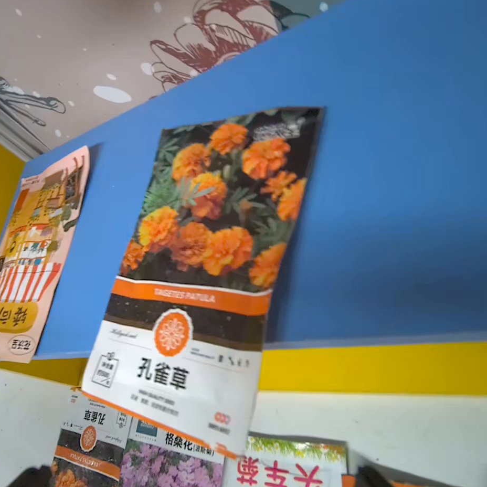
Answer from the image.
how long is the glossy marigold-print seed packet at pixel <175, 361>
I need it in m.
around 0.172 m
